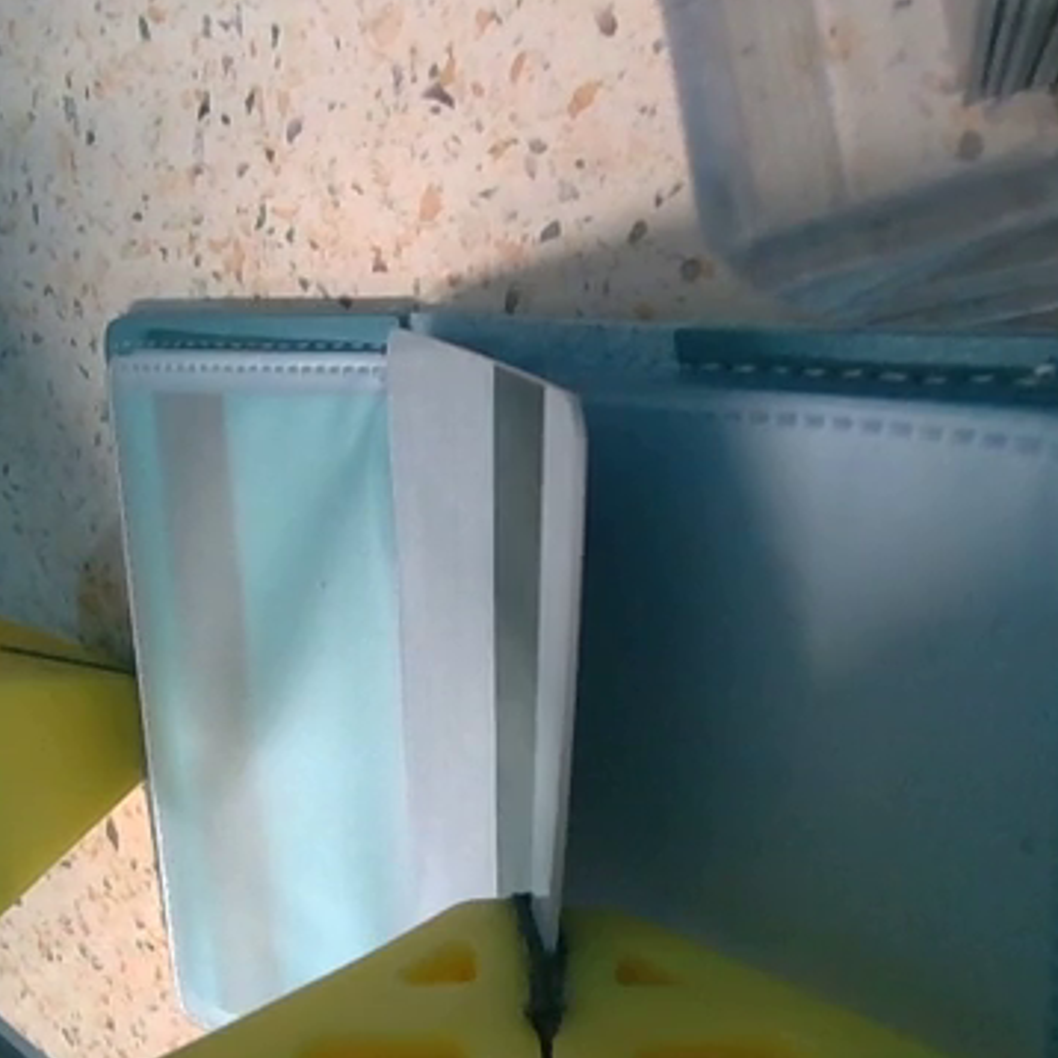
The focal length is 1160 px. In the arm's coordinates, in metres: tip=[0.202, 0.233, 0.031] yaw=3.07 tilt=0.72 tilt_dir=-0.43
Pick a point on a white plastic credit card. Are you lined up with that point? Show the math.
White plastic credit card: at (471, 622)
Spot straight below the gripper: (650, 901)
Offset right in the image ≈ -0.015 m
Offset up in the image ≈ 0.025 m
Image right, in the arm's axes = (cos(yaw), sin(yaw)) = (cos(3.07), sin(3.07)) = (-0.997, 0.072)
Image up, in the arm's axes = (-sin(yaw), cos(yaw)) = (-0.072, -0.997)
Move = offset right * image right + offset up * image up = -0.015 * (-0.997, 0.072) + 0.025 * (-0.072, -0.997) = (0.013, -0.026) m
New position = tip + move = (0.202, 0.233) + (0.013, -0.026) = (0.215, 0.207) m
Length of the move = sqrt(0.013^2 + (-0.026)^2) = 0.029 m
Lined up (within 0.02 m)? 0.029 >= 0.02, so no
